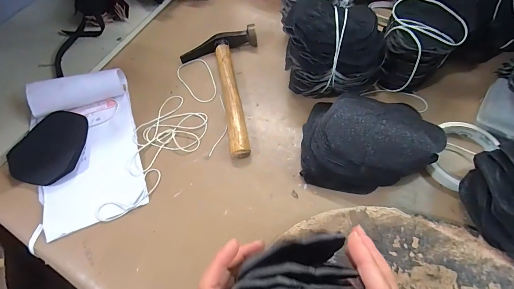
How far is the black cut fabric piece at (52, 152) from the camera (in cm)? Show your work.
Edges: (18, 180), (85, 116)
Physical size ≈ 13.4 cm
Apparent size = √((85 − 18)² + (180 − 116)²) = 93 px
Focal length ≈ 280 px
Distance from the camera = focal length × physical size / apparent size = 280 × 13.4 / 93 = 40.3 cm
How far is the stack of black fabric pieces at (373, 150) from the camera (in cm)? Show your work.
Edges: (301, 144), (446, 144)
Physical size ≈ 17.6 cm
Apparent size = 446 − 301 = 145 px
Distance from the camera = focal length × physical size / apparent size = 280 × 17.6 / 145 = 34.0 cm
